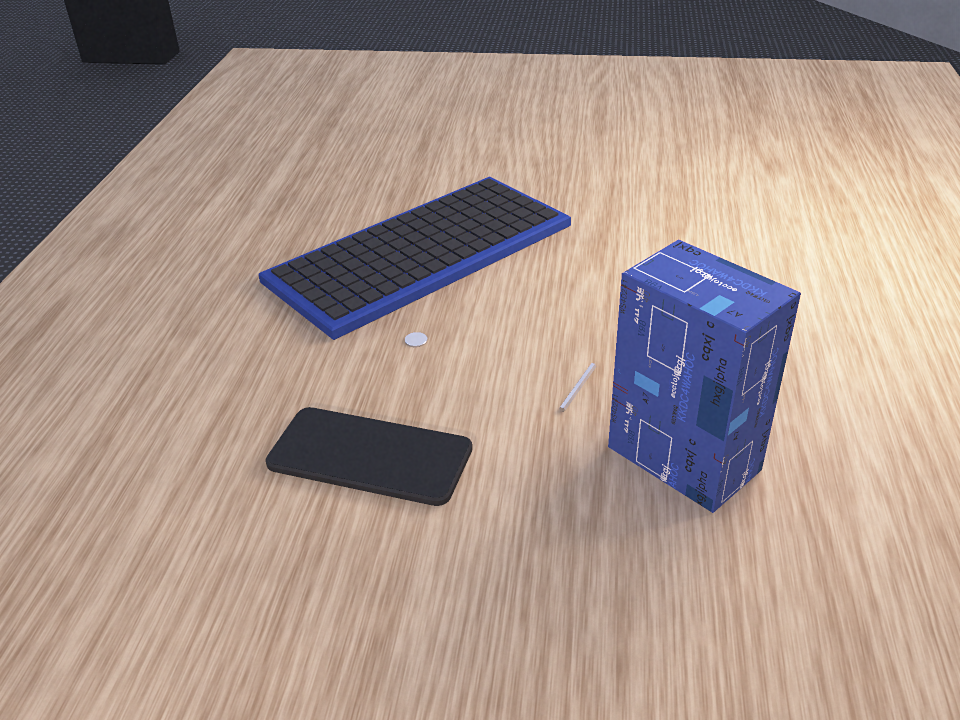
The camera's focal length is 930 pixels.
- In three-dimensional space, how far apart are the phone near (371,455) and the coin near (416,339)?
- Around 15.8 centimeters.
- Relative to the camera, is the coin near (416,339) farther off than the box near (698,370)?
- Yes.
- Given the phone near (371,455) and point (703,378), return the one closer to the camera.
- Point (703,378).
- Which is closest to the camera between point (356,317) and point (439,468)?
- Point (439,468).
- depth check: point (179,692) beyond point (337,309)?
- No.
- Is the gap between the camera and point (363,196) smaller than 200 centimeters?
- Yes.
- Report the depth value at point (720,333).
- Around 57.5 centimeters.
